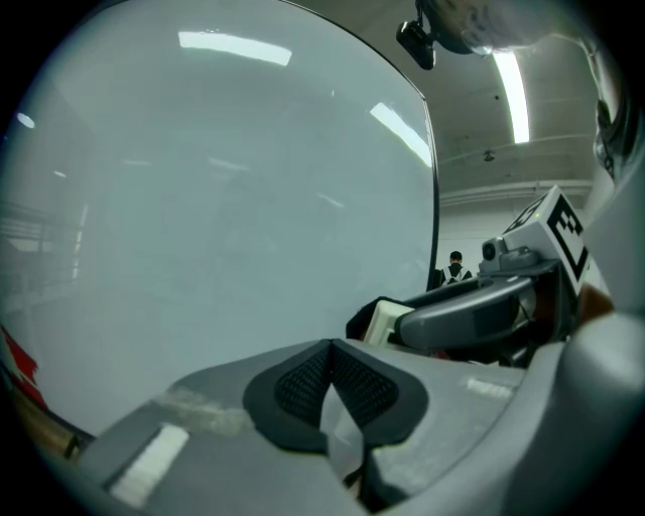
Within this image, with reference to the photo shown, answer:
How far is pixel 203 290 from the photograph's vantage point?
3.69 inches

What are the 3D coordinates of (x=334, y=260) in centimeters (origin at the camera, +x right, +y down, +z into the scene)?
(1.0, 0.1, 14.8)

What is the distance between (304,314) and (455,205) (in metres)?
3.623

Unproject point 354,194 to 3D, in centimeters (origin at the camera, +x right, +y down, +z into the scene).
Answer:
(3.3, -7.1, 15.7)

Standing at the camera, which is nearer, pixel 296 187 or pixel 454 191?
pixel 296 187

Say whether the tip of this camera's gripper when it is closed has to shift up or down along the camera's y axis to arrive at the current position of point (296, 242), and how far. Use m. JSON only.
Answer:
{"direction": "up", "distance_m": 0.068}

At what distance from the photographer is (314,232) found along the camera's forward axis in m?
0.137

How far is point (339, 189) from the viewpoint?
0.482ft

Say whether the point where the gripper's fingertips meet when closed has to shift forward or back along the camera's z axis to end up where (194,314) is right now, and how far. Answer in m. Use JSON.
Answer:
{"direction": "back", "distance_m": 0.020}

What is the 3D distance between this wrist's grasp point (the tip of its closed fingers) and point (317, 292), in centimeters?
4.1

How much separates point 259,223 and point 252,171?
0.043m

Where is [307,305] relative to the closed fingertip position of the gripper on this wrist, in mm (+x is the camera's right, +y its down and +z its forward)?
(-23, -10, 27)

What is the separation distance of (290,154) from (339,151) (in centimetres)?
5.7

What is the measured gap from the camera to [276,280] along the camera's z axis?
0.122 meters

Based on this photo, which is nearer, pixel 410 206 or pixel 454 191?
pixel 410 206

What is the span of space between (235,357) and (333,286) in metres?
0.110

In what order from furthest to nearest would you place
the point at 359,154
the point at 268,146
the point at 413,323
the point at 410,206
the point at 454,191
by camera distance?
the point at 454,191 → the point at 410,206 → the point at 359,154 → the point at 268,146 → the point at 413,323

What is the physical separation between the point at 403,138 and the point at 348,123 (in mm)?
134

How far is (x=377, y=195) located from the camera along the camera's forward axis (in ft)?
0.575

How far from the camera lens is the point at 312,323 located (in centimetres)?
14.1

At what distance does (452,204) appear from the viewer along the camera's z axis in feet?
7.962

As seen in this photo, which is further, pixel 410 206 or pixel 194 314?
pixel 410 206

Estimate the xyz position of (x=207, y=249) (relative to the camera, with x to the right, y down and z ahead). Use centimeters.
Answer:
(-8.5, -0.7, 9.5)

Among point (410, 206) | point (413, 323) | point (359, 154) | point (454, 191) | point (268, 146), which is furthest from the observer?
point (454, 191)

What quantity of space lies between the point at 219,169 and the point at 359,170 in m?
0.142

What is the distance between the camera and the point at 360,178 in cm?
16.0

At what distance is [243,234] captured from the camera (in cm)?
10.7
